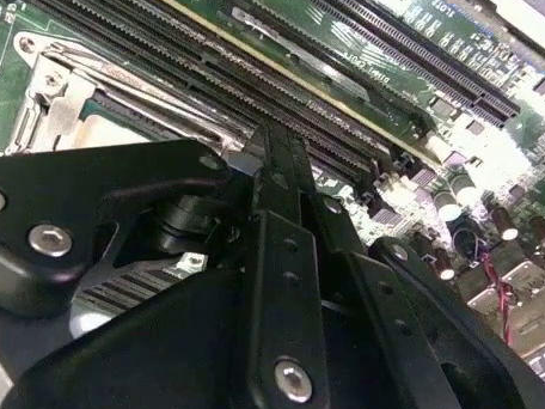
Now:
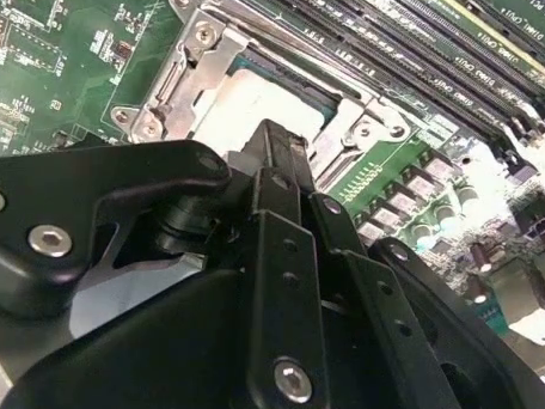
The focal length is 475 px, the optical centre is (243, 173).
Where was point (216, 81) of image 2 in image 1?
[71, 127]
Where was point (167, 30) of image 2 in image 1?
[19, 76]
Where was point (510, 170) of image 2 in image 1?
[370, 213]
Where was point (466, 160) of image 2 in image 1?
hidden
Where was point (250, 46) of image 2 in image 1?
[99, 91]
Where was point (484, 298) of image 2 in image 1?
hidden
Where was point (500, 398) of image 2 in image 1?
on the gripper
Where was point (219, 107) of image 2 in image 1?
hidden
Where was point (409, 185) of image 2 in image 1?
hidden
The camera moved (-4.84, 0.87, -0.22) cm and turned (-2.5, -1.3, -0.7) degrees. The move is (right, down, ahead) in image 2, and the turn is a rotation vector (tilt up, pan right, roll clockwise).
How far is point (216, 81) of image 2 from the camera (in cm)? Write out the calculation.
Same point in image 1: (71, 127)
Lens distortion: small
With the camera's turn undone = (71, 127) rotated by (2.5, 1.3, 0.7) degrees = (83, 104)
Parallax in x = 83 - 216 = -133 px
Pixels from centre = 83 - 243 = -160 px
Depth = (focal length * move right - pixels from centre * move ahead) / parallax = (475 * (-4.84) - (-160) * (-0.22)) / (-133) = (-2299 - 35.2) / (-133) = -2334.2 / (-133) = 17.6 cm
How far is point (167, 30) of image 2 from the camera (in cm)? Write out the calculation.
Same point in image 1: (19, 76)
Lens distortion: small
With the camera's turn undone = (19, 76) rotated by (2.5, 1.3, 0.7) degrees = (31, 53)
Parallax in x = 31 - 167 = -136 px
Pixels from centre = 31 - 243 = -212 px
Depth = (focal length * move right - pixels from centre * move ahead) / parallax = (475 * (-4.84) - (-212) * (-0.22)) / (-136) = (-2299 - 46.64) / (-136) = -2345.64 / (-136) = 17.2 cm
